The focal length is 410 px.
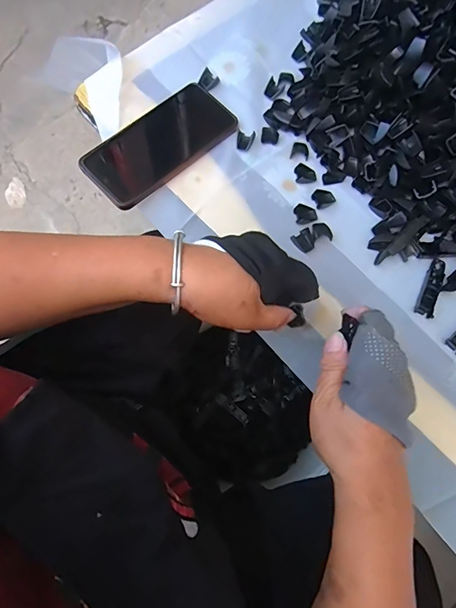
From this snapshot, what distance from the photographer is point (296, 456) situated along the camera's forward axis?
66.5cm

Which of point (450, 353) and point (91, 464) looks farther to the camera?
point (450, 353)

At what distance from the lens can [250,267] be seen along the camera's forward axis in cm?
30.1

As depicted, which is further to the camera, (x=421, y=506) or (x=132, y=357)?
(x=132, y=357)

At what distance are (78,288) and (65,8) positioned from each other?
115.7 centimetres

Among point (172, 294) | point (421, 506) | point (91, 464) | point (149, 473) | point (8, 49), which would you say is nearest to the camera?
point (91, 464)

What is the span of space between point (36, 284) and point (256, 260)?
0.158m

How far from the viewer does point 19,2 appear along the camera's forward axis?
107.9 centimetres

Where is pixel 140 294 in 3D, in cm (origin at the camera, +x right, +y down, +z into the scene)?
(-6.4, -0.7, 29.9)

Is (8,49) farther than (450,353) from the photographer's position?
Yes

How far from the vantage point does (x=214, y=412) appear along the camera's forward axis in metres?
0.632

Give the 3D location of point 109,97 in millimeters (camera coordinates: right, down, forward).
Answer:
(-132, -231, 458)

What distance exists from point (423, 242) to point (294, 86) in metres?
0.235

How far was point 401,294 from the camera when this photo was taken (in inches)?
15.84

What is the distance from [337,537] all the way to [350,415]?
0.086 metres

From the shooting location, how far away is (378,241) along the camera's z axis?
16.19 inches

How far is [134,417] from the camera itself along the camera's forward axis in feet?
1.421

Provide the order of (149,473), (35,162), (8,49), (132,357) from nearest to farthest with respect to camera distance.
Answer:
(149,473), (132,357), (35,162), (8,49)

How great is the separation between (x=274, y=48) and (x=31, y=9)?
93.2 centimetres

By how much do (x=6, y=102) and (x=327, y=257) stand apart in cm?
98.4

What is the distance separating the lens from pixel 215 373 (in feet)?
2.077

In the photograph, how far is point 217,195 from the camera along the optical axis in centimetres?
43.2

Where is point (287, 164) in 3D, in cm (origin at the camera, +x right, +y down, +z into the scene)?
(6.5, -15.2, 44.7)
